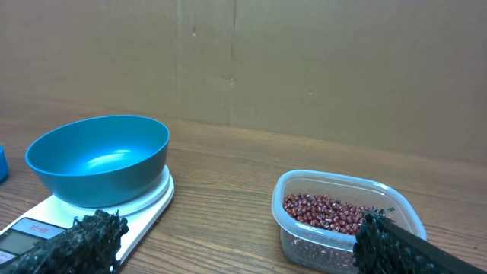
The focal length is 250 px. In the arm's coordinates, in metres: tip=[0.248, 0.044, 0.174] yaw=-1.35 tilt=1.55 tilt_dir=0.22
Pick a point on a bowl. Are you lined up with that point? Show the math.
Bowl: pixel (95, 160)
Going straight down, the gripper lands: below the picture
Offset right in the picture ≈ -0.219 m
Offset up in the picture ≈ 0.257 m
Picture right, in the arm's axes = (cos(yaw), sin(yaw)) = (cos(-1.35), sin(-1.35)) = (0.219, -0.976)
Picture up, in the arm's axes = (-sin(yaw), cos(yaw)) = (0.976, 0.219)
Move = offset right * picture right + offset up * picture up = -0.219 * (0.219, -0.976) + 0.257 * (0.976, 0.219) = (0.203, 0.270) m
Goal = tip + move = (0.248, 0.044) + (0.203, 0.270) = (0.451, 0.314) m
Length of the move = sqrt(0.203^2 + 0.270^2) = 0.338 m
Lined up (within 0.02 m)? 0.338 >= 0.02, so no
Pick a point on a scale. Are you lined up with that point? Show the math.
Scale: pixel (39, 224)
Going straight down, the gripper lands: below the picture
Offset right in the picture ≈ -0.231 m
Offset up in the picture ≈ 0.147 m
Picture right, in the arm's axes = (cos(yaw), sin(yaw)) = (cos(-1.35), sin(-1.35)) = (0.219, -0.976)
Picture up, in the arm's axes = (-sin(yaw), cos(yaw)) = (0.976, 0.219)
Move = offset right * picture right + offset up * picture up = -0.231 * (0.219, -0.976) + 0.147 * (0.976, 0.219) = (0.093, 0.258) m
Goal = tip + move = (0.248, 0.044) + (0.093, 0.258) = (0.341, 0.302) m
Length of the move = sqrt(0.093^2 + 0.258^2) = 0.274 m
Lined up (within 0.02 m)? 0.274 >= 0.02, so no
